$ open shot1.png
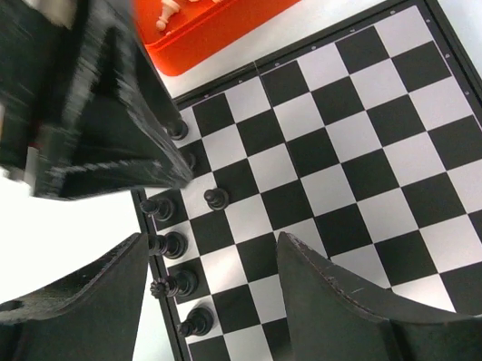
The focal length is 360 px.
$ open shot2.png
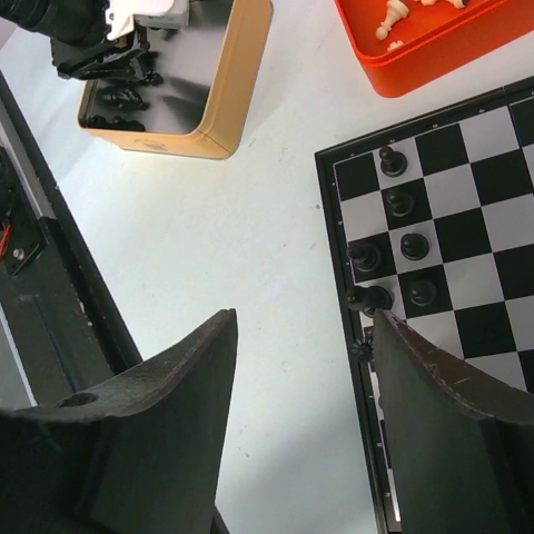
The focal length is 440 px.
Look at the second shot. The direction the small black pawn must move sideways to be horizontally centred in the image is left.
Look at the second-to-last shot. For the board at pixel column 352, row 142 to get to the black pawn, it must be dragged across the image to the left.
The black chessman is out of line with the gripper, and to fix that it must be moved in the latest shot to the left.
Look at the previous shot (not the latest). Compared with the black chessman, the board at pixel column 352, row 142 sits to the right in the photo.
